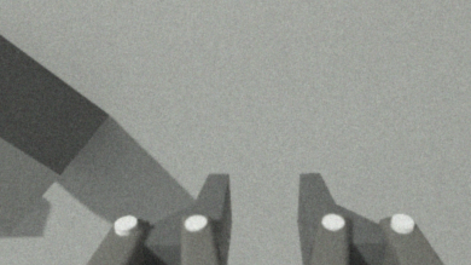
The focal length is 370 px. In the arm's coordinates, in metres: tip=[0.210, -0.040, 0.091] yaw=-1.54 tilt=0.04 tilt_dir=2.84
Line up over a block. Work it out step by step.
Block: at (13, 127)
Spot straight below the gripper: (265, 128)
Error right in the image ≈ -0.070 m
Error up in the image ≈ 0.018 m
Image right, in the arm's axes = (cos(yaw), sin(yaw)) = (cos(-1.54), sin(-1.54)) = (0.031, -1.000)
Image up, in the arm's axes = (-sin(yaw), cos(yaw)) = (1.000, 0.031)
Move = error right × image right + error up × image up = -0.070 × (0.031, -1.000) + 0.018 × (1.000, 0.031) = (0.016, 0.071) m
New position = tip + move = (0.210, -0.040) + (0.016, 0.071) = (0.226, 0.031) m
Length of the move = √(0.016² + 0.071²) = 0.073 m
Lined up to begin with (within 0.02 m)? 0.073 ≥ 0.02, so no
